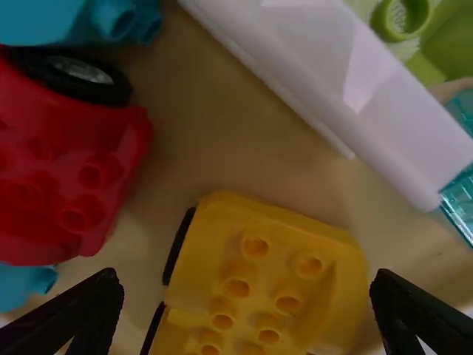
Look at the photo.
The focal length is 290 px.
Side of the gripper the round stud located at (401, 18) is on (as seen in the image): right
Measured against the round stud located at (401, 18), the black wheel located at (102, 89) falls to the left in the image.
